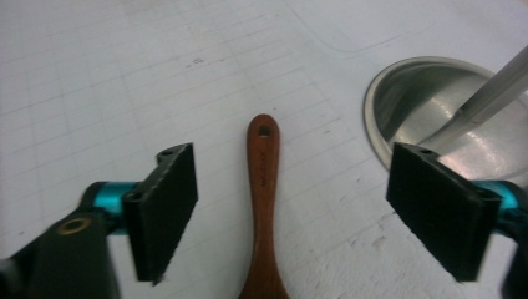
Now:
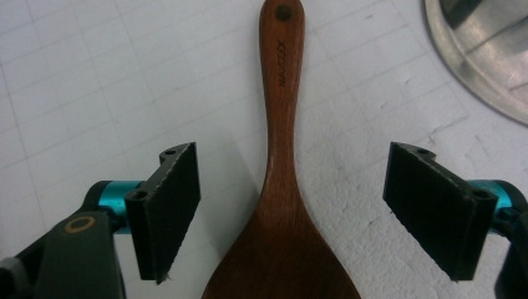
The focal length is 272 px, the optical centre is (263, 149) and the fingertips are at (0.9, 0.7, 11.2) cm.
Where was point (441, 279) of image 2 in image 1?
out of view
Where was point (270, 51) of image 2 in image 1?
[254, 160]
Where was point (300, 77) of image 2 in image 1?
[277, 178]
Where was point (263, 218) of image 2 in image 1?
[250, 294]
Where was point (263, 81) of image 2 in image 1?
[249, 180]
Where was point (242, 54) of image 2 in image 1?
[232, 159]
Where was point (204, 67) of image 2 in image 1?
[203, 169]
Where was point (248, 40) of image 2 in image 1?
[237, 149]
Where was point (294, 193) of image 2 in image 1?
[274, 273]
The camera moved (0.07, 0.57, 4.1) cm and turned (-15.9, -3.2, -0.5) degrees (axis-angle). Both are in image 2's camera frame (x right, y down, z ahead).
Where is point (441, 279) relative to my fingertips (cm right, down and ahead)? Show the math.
Same point in image 1: out of view, so can't triangulate
Estimated depth ≈ 12.1 cm
Right of the camera = (x − centre x) × depth / focal length = (441 − 263) × 12.1 / 272 = 7.9 cm
Down from the camera = (y − centre y) × depth / focal length = (279 − 149) × 12.1 / 272 = 5.8 cm
Offset = (right, down, depth) − fingertips = (7.9, 5.8, 12.1) − (0.9, 0.7, 11.2) = (7.0, 5.1, 0.9) cm
Between the fingers? no
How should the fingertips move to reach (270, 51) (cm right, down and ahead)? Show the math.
Same point in image 1: (254, 160)
Lens distortion: small
Corrected for the turn = (254, 160) rotated by (15.9, 3.2, 0.5) degrees = (269, 83)
Shift in y = 83 − 51 = 32 px
Pixels from centre = 83 − 149 = -66 px
Depth = (focal length × move down − pixels from centre × move ahead) / shift = (272 × 0.57 − (-66) × 4.1) / 32 = (155.04 − (-270.6)) / 32 = 425.64 / 32 = 13.3 cm
Right of the camera = (x − centre x) × depth / focal length = (270 − 263) × 13.3 / 272 = 0.3 cm
Down from the camera = (y − centre y) × depth / focal length = (51 − 149) × 13.3 / 272 = -4.8 cm
Offset = (right, down, depth) − fingertips = (0.3, -4.8, 13.3) − (0.9, 0.7, 11.2) = (-0.6, -5.5, 2.1) cm
Between the fingers? no
